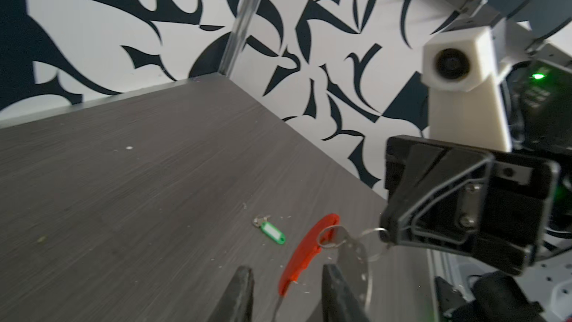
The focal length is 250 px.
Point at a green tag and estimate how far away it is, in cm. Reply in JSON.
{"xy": [270, 230], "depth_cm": 42.3}
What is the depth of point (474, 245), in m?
0.16
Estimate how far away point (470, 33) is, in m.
0.14
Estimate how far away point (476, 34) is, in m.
0.14
